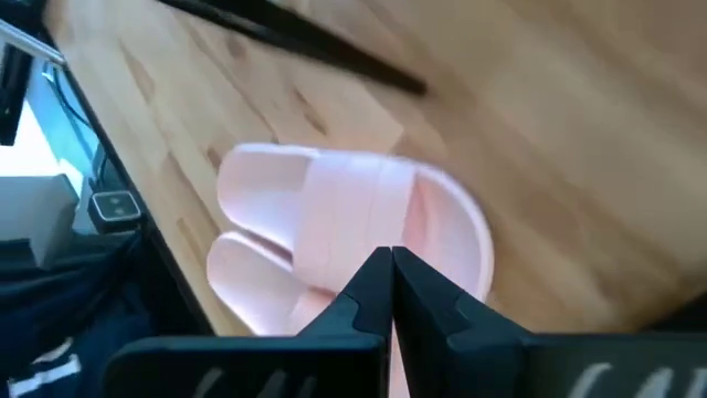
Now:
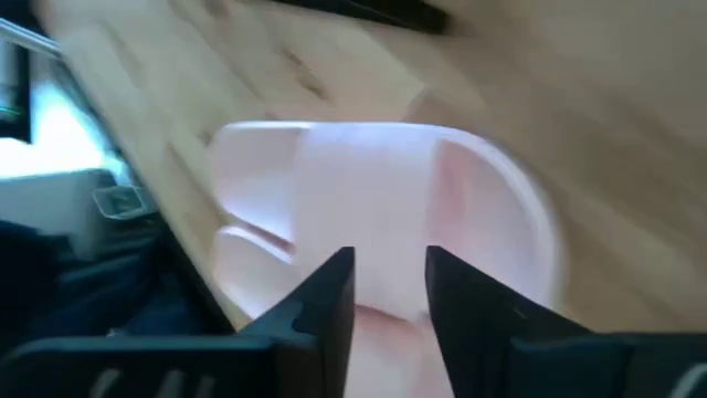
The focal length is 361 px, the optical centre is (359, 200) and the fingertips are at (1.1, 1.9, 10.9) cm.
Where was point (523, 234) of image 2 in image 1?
[470, 245]
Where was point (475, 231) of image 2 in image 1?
[436, 243]
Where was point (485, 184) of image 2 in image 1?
[446, 207]
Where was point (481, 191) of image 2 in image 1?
[442, 213]
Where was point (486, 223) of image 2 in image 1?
[444, 235]
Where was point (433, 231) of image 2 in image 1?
[406, 243]
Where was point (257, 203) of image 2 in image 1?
[260, 215]
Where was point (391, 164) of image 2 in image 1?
[378, 185]
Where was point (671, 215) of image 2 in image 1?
[569, 237]
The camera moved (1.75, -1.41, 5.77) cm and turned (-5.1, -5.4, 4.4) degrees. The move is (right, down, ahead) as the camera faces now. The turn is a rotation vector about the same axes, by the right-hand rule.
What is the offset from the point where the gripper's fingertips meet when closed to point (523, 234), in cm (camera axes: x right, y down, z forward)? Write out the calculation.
Same point in image 1: (470, 245)
Lens distortion: small
Corrected for the turn = (470, 245) rotated by (5.1, 5.4, -4.4) degrees = (510, 203)
Shift in y = 203 − 234 = -31 px
Pixels from centre = 203 − 200 = 3 px
Depth = (focal length × move down − pixels from centre × move ahead) / shift = (361 × (-1.41) − 3 × 5.77) / (-31) = (-509.01 − 17.31) / (-31) = -526.32 / (-31) = 17.0 cm
Right of the camera = (x − centre x) × depth / focal length = (523 − 359) × 17.0 / 361 = 7.7 cm
Down from the camera = (y − centre y) × depth / focal length = (234 − 200) × 17.0 / 361 = 1.6 cm
Offset = (right, down, depth) − fingertips = (7.7, 1.6, 17.0) − (1.1, 1.9, 10.9) = (6.6, -0.3, 6.1) cm
Between the fingers? no
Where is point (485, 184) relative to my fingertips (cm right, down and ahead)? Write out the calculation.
Same point in image 1: (446, 207)
Lens distortion: small, but the point shifts too little to triangulate reliably
Depth ≈ 17.6 cm
Right of the camera = (x − centre x) × depth / focal length = (485 − 359) × 17.6 / 361 = 6.1 cm
Down from the camera = (y − centre y) × depth / focal length = (184 − 200) × 17.6 / 361 = -0.8 cm
Offset = (right, down, depth) − fingertips = (6.1, -0.8, 17.6) − (1.1, 1.9, 10.9) = (5.0, -2.7, 6.7) cm
Between the fingers? no
